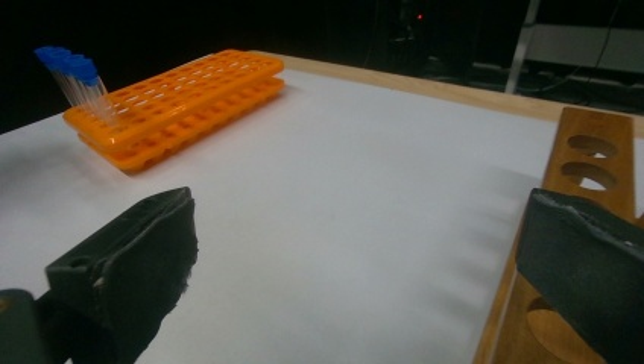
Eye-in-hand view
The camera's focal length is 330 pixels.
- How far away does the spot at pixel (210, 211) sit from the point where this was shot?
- About 11 inches.
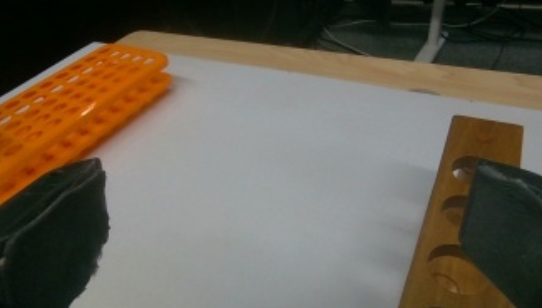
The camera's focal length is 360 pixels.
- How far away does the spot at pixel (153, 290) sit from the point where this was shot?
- About 10 inches.
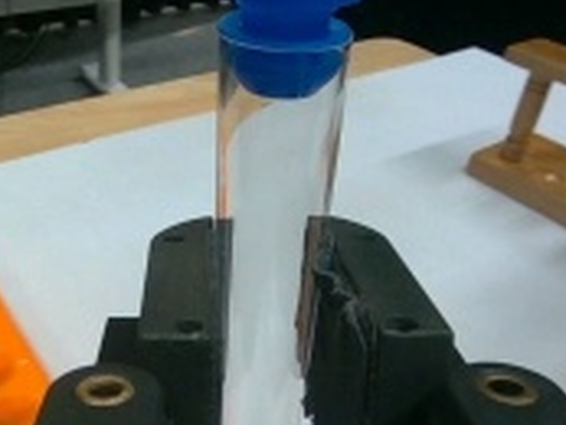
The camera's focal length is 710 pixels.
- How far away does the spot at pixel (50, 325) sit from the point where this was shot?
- About 12 inches.
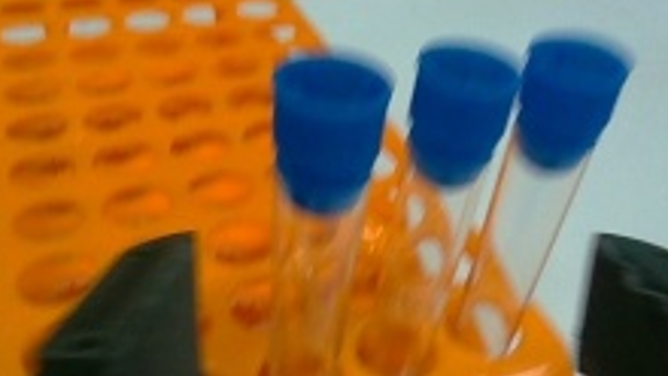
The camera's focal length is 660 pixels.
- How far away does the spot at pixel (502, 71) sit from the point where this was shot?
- About 4 inches.
